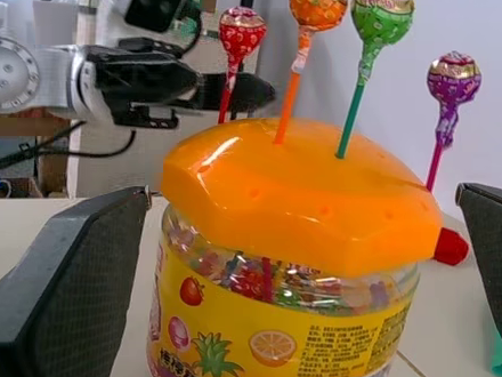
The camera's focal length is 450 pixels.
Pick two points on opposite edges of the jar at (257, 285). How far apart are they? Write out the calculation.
Actual span ≈ 11.2 cm
Opposite edges: (156, 276), (411, 300)
Apparent span = √((411 − 156)² + (300 − 276)²) = 256 px
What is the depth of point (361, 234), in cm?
16.3
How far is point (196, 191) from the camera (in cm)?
17.8
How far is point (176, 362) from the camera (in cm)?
19.5
